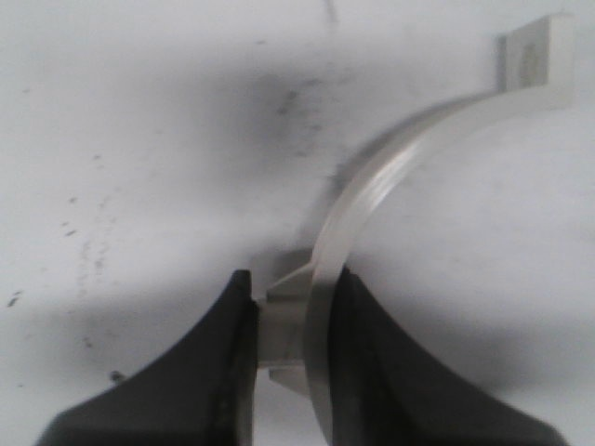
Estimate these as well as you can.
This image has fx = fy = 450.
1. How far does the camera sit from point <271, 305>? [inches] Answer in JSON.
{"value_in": 4.7}
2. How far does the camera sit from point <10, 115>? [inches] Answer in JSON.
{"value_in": 4.8}
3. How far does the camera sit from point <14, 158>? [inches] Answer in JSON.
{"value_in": 4.9}
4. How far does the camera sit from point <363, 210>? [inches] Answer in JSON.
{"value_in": 4.6}
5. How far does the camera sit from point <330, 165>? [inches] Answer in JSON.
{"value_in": 5.0}
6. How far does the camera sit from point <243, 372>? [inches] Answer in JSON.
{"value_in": 3.5}
